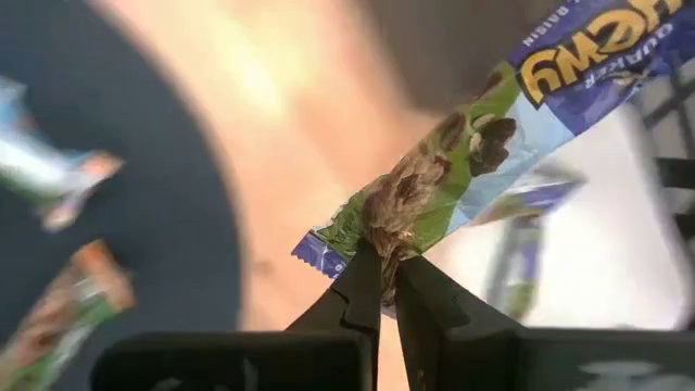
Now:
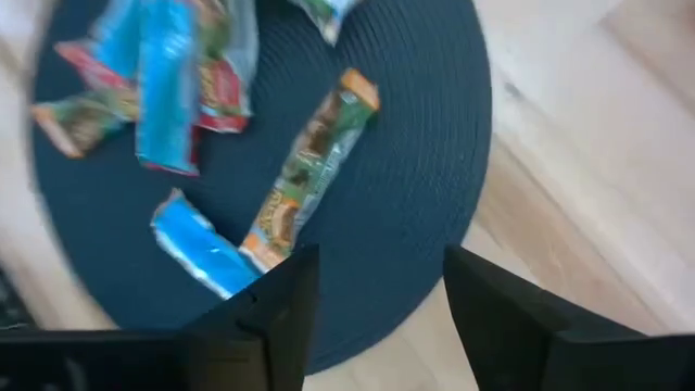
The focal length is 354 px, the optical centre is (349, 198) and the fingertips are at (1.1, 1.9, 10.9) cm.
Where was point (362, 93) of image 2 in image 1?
[106, 282]
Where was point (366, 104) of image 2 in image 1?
[112, 300]
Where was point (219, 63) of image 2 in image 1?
out of view
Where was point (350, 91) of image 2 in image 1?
[90, 277]
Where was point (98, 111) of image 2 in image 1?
out of view
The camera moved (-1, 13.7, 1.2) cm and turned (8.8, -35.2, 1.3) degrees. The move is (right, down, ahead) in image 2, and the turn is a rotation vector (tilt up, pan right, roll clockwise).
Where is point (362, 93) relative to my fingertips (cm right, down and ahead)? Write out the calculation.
Match in image 1: (106, 282)
Lens distortion: small
Without the rotation = (106, 282) rotated by (-8.8, 35.2, -1.3) degrees = (352, 325)
Shift in y = 325 − 93 = 232 px
Pixels from centre = 325 − 198 = 127 px
Depth = (focal length × move down − pixels from centre × move ahead) / shift = (354 × 13.7 − 127 × 1.2) / 232 = (4849.8 − 152.4) / 232 = 4697.4 / 232 = 20.2 cm
Right of the camera = (x − centre x) × depth / focal length = (362 − 349) × 20.2 / 354 = 0.7 cm
Down from the camera = (y − centre y) × depth / focal length = (93 − 198) × 20.2 / 354 = -6.0 cm
From the fingertips = (right, down, depth) − fingertips = (0.7, -6.0, 20.2) − (1.1, 1.9, 10.9) = (-0.4, -7.9, 9.3) cm
If I closed now, would that point be between the fingertips? no
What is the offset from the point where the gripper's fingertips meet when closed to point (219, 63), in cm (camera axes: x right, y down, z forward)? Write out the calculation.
Match in image 1: out of view, so can't triangulate
Estimated depth ≈ 22.7 cm
Right of the camera = (x − centre x) × depth / focal length = (219 − 349) × 22.7 / 354 = -8.3 cm
Down from the camera = (y − centre y) × depth / focal length = (63 − 198) × 22.7 / 354 = -8.7 cm
From the fingertips = (right, down, depth) − fingertips = (-8.3, -8.7, 22.7) − (1.1, 1.9, 10.9) = (-9.4, -10.6, 11.8) cm
If I closed now, would that point be between the fingertips? no
